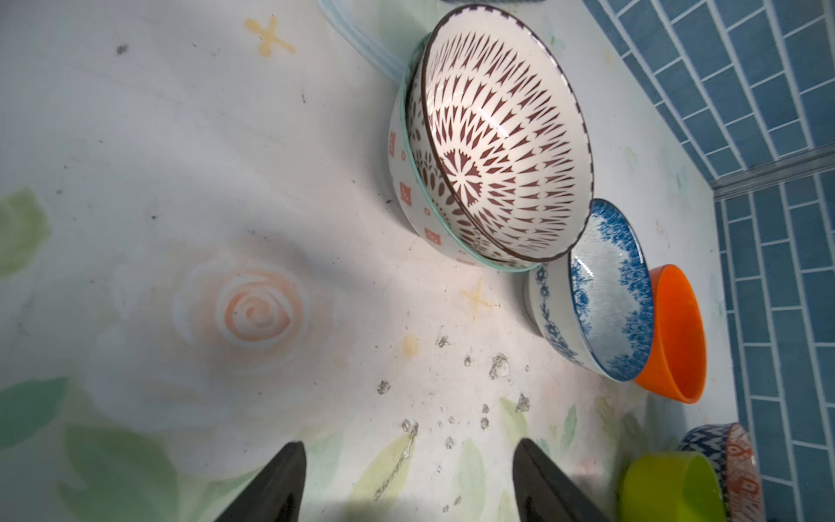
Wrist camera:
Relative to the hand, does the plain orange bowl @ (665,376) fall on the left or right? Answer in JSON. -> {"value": "right"}
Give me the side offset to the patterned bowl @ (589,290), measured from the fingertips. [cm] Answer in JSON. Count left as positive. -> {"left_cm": -15.0}
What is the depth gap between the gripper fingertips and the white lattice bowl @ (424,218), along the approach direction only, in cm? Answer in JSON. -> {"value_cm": 7.1}
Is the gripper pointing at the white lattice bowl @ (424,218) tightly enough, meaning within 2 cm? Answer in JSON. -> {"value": false}
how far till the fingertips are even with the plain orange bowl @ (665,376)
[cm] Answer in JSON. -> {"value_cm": 10.4}
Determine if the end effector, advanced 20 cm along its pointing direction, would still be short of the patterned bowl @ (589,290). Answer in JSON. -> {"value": false}
